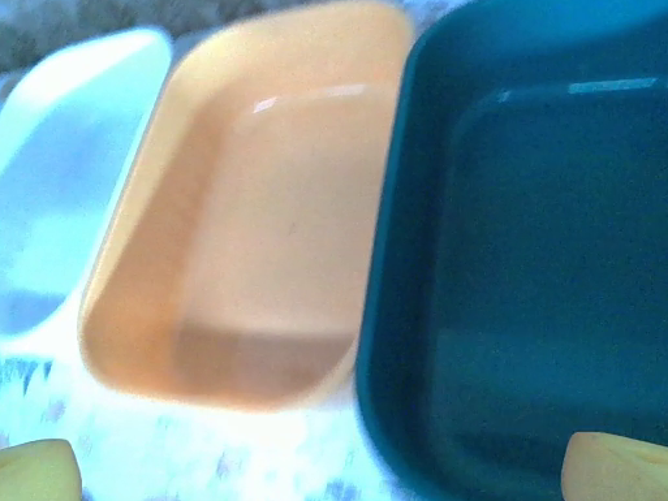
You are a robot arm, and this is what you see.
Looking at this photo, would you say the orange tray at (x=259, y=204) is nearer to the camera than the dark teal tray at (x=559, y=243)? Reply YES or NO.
NO

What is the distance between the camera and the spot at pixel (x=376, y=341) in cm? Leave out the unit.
19.6

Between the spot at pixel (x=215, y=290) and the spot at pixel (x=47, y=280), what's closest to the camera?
spot at pixel (x=215, y=290)

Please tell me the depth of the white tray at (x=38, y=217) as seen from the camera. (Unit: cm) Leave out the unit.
40.8

